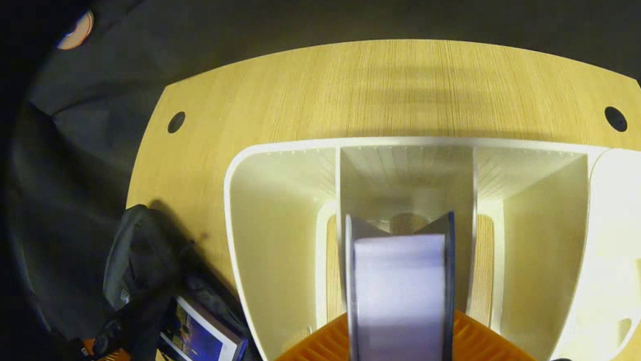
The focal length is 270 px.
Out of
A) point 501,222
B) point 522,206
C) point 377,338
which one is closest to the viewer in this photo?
point 377,338

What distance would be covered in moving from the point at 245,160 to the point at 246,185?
0.029m

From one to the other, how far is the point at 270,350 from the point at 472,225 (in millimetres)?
224

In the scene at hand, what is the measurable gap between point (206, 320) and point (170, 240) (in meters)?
0.162

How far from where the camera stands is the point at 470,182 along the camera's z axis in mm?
142

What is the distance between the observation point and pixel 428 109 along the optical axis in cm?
33.0

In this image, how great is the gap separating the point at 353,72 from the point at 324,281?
0.353 metres

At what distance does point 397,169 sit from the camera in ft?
0.598

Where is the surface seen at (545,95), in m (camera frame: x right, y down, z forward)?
(0.319, -0.162, 0.269)

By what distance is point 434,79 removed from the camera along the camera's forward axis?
339mm

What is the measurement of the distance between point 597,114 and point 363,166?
16.08 inches

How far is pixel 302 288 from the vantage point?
303 millimetres

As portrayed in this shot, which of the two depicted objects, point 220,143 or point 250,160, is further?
point 220,143

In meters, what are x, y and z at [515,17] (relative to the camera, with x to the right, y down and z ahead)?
(0.236, -0.273, 0.222)

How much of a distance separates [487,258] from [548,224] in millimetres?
115

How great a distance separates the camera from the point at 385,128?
1.128ft

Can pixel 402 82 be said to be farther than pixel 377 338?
Yes

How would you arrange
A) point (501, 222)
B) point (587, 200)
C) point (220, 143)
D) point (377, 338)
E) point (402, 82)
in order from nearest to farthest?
1. point (377, 338)
2. point (587, 200)
3. point (501, 222)
4. point (402, 82)
5. point (220, 143)

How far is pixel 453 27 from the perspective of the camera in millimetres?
302

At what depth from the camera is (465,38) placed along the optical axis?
0.327 meters

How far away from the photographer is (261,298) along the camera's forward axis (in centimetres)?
21.2

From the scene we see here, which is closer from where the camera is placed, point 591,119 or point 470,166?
point 470,166

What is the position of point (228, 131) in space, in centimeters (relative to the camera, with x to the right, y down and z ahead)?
(-17.1, -10.1, 45.5)
